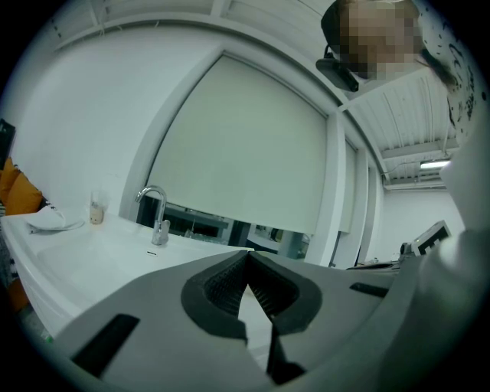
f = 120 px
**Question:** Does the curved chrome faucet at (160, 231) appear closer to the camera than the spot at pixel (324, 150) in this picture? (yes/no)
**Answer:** Yes.

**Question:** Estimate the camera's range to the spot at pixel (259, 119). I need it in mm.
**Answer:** 850

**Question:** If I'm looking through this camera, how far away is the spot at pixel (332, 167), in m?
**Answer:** 1.027

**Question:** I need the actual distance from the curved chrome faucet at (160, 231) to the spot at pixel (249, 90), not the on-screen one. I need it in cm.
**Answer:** 122.6

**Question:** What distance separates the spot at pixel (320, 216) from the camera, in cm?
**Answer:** 102.4

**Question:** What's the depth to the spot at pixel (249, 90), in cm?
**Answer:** 82.4

